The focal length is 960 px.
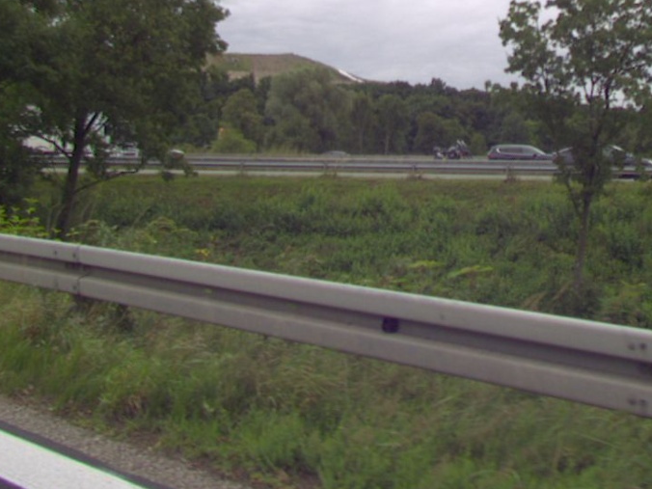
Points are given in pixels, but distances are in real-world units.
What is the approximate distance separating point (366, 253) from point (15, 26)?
2000cm

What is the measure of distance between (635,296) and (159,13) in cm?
1722

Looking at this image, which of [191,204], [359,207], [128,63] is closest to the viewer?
[128,63]

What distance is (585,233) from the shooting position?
2835 centimetres

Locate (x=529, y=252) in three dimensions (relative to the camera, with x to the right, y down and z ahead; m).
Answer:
(7.02, 0.26, 32.91)

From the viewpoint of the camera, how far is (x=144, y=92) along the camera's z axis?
23.3m

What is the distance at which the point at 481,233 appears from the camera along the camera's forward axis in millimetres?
34835

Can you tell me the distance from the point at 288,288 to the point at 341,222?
5.32m

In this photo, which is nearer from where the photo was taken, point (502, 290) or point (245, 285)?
point (502, 290)

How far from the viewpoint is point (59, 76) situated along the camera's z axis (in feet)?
64.1

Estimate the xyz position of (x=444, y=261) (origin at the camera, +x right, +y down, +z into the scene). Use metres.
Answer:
(4.17, 0.58, 33.83)

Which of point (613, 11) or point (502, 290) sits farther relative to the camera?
point (502, 290)

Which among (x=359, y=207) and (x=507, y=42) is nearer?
(x=507, y=42)

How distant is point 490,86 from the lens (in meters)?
28.4

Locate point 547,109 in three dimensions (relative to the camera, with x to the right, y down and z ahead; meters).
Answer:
(6.49, -3.81, 27.61)

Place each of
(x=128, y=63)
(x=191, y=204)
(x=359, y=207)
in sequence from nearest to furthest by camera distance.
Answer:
(x=128, y=63)
(x=359, y=207)
(x=191, y=204)

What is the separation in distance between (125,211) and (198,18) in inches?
708

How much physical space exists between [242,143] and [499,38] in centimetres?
4697

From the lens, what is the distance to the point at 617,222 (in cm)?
3350

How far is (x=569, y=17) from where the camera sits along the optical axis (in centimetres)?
2866

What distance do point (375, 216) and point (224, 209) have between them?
6573 mm

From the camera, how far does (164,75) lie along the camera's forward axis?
26048 mm

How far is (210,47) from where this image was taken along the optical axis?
24.3m
